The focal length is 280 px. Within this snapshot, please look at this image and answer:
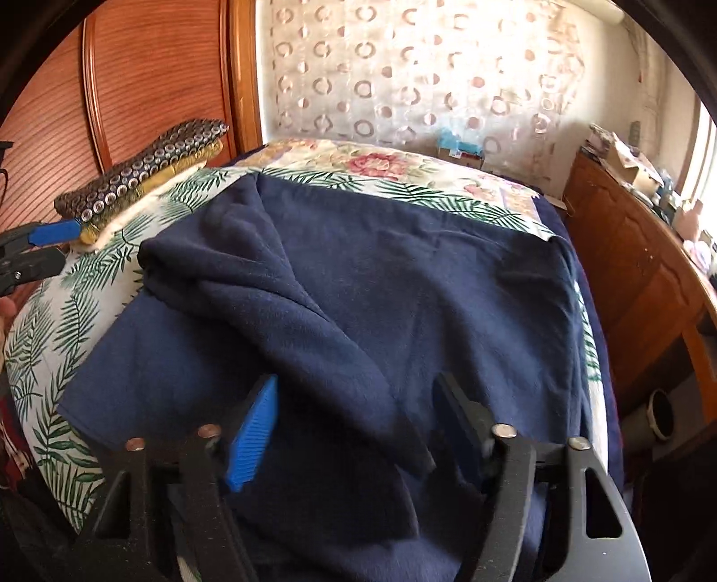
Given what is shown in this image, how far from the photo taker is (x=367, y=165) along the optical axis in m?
1.12

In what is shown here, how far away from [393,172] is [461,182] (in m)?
0.30

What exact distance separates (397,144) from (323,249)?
197.0cm

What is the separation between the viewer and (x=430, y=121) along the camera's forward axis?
5.217 feet

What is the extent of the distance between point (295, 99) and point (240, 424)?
2.38 metres

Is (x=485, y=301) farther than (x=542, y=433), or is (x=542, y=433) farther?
(x=485, y=301)

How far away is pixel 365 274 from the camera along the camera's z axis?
7.88 inches

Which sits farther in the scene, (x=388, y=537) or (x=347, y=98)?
(x=347, y=98)

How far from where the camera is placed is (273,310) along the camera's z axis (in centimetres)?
14.7

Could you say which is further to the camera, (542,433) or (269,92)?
(269,92)

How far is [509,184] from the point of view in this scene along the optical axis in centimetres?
113.7

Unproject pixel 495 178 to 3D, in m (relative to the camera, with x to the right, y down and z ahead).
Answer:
(0.687, -0.633, 1.153)

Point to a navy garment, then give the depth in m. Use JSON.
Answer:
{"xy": [359, 287], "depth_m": 0.192}

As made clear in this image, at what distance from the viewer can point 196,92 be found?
0.78m

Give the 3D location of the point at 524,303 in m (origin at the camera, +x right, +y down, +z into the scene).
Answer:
(0.123, -0.003, 0.179)

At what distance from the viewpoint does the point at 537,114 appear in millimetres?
1229

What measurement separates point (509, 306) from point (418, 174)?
108.2 centimetres

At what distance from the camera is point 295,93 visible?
1677mm
